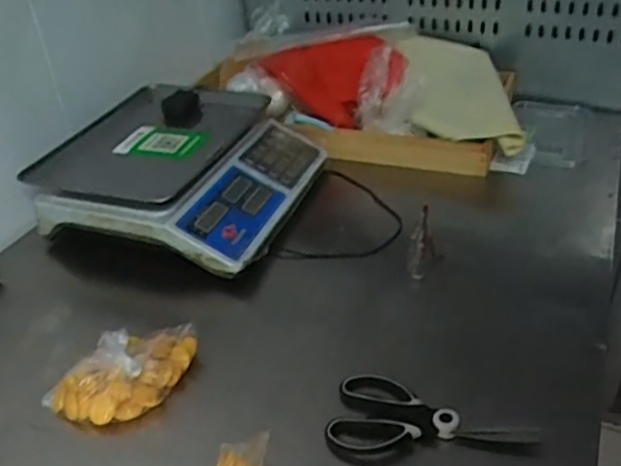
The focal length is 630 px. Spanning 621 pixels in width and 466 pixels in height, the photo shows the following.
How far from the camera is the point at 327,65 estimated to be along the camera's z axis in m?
1.08

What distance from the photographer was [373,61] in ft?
3.20

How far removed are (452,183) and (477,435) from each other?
0.46 metres

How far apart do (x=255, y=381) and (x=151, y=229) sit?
239 millimetres

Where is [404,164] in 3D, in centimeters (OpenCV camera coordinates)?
(15.0, -11.0, 100.5)

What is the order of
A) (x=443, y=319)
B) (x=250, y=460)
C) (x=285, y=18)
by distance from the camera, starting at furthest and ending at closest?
(x=285, y=18) > (x=443, y=319) > (x=250, y=460)

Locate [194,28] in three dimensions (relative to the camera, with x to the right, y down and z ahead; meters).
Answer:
(-0.240, -0.422, 1.313)

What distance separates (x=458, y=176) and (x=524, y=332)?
31.0 centimetres

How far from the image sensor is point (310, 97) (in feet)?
3.30

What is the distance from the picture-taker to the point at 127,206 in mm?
811

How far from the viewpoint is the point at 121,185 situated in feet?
2.76

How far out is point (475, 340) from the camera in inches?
28.65

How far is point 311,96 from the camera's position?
1007 millimetres

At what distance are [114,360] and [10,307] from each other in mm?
301

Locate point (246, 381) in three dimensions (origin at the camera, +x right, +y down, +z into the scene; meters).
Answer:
(-0.069, 0.163, 0.692)

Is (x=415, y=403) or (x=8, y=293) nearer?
(x=415, y=403)

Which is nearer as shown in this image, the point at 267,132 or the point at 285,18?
the point at 267,132

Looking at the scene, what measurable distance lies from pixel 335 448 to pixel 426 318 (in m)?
0.21

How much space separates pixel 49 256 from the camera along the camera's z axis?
0.91 meters

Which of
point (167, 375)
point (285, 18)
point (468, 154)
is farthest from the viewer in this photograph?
point (285, 18)

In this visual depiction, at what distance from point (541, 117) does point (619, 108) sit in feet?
0.65

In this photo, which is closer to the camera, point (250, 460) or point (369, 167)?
point (250, 460)

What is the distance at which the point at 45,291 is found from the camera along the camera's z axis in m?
0.92
